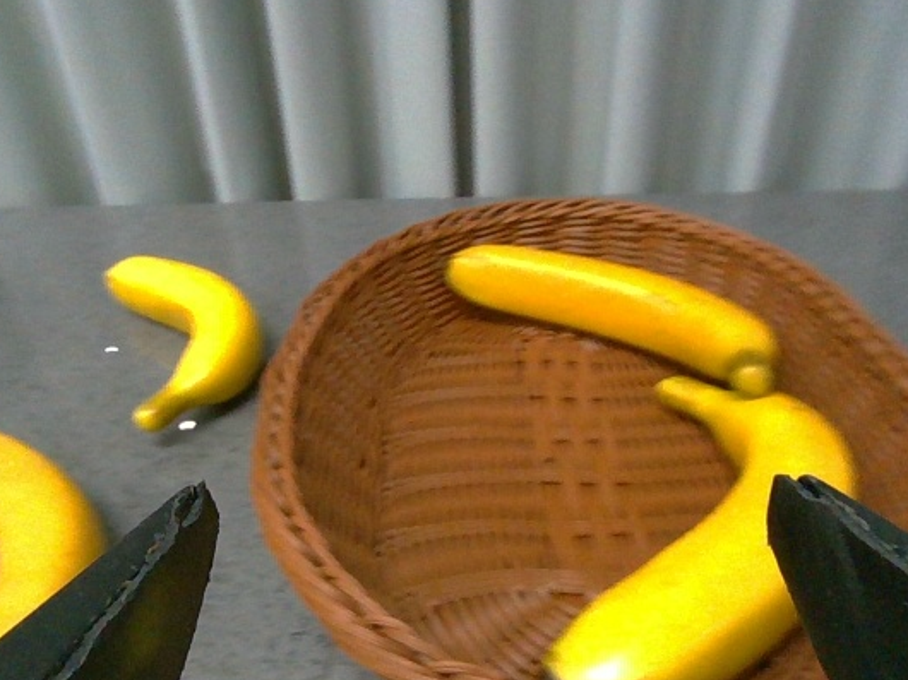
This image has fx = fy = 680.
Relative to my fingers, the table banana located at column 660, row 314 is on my right.
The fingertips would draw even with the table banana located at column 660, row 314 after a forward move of 23.0 centimeters.
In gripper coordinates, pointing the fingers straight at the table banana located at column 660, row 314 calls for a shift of 11.5 centimeters to the right and 9.0 centimeters down.
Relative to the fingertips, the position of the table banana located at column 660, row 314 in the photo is higher.
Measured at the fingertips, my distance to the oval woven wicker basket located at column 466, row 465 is 21.1 centimeters.
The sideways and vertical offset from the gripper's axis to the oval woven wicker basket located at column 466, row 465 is 1.5 centimeters to the right and 13.2 centimeters down.
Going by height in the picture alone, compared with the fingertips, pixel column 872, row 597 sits lower.
